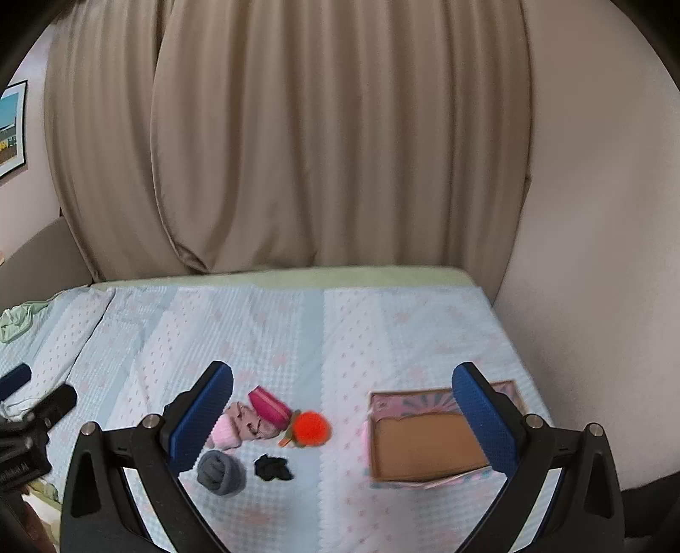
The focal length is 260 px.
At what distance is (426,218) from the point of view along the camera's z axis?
0.893 m

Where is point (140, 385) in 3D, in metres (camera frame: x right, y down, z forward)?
(-0.535, 0.268, 0.516)

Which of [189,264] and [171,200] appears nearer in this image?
[171,200]

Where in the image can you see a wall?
[595, 255]

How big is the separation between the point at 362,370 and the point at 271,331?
0.276 metres

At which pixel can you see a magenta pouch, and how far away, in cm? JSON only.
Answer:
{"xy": [268, 407], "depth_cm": 46.0}

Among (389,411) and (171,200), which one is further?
(171,200)

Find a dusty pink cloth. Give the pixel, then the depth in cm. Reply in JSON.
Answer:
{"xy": [251, 420], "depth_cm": 46.6}

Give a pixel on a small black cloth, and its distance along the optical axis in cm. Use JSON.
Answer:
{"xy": [273, 468], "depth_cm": 39.3}

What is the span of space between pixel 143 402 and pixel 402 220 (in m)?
0.988

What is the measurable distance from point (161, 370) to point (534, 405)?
96.7 centimetres

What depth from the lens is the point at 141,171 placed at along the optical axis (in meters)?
0.629

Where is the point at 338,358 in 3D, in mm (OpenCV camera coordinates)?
(-3, 181, 630)

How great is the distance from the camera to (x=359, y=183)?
0.828 m

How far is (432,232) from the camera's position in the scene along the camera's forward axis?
922 mm

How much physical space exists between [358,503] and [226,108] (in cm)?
99.0

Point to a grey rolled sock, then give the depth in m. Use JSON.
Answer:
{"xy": [221, 472], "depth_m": 0.341}

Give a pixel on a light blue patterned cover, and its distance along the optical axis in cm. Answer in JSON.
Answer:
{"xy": [340, 332], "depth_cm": 70.0}

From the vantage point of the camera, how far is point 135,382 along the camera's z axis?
520mm

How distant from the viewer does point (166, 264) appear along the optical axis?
87.0cm

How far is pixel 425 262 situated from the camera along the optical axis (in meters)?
0.991

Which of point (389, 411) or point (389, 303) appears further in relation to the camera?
point (389, 303)

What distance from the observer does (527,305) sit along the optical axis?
0.760 m
